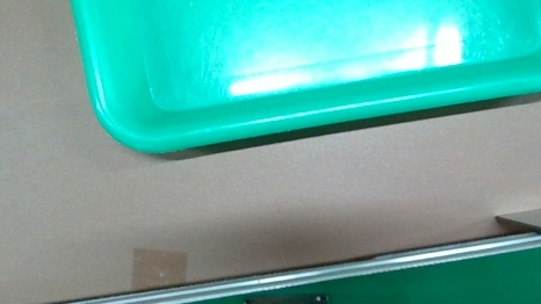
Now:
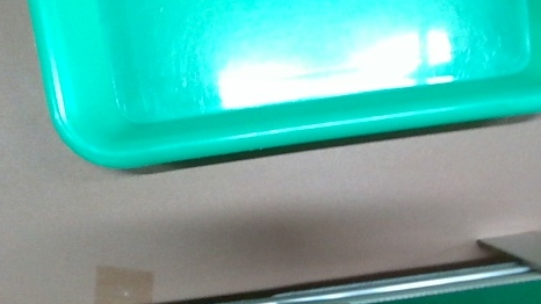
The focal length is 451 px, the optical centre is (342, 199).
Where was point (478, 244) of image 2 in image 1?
[497, 219]
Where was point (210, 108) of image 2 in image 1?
[237, 95]
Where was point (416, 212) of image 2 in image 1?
[435, 191]
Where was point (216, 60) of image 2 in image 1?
[243, 50]
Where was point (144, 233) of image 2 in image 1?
[178, 216]
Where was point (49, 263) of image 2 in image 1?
[89, 246]
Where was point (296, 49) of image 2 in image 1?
[318, 37]
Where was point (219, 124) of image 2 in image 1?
[246, 110]
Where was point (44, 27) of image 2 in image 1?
[85, 22]
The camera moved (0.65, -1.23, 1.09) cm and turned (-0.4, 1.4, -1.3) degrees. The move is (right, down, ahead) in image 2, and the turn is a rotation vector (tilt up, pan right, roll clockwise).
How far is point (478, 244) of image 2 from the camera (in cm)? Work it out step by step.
Same point in image 1: (497, 219)
Lens distortion: small
Without the rotation = (497, 219) rotated by (0.4, -1.4, 1.3) degrees = (484, 219)
Shift in y = 219 - 244 = -25 px
Pixels from centre = 219 - 199 = 20 px
Depth = (focal length * move down - pixels from centre * move ahead) / shift = (451 * (-1.23) - 20 * 1.09) / (-25) = (-554.73 - 21.8) / (-25) = -576.53 / (-25) = 23.1 cm
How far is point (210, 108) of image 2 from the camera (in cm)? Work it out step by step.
Same point in image 1: (237, 95)
Lens distortion: small
Without the rotation = (237, 95) rotated by (0.4, -1.4, 1.3) degrees = (228, 89)
Shift in y = 89 - 108 = -19 px
Pixels from centre = 89 - 199 = -110 px
Depth = (focal length * move down - pixels from centre * move ahead) / shift = (451 * (-1.23) - (-110) * 1.09) / (-19) = (-554.73 - (-119.9)) / (-19) = -434.83 / (-19) = 22.9 cm
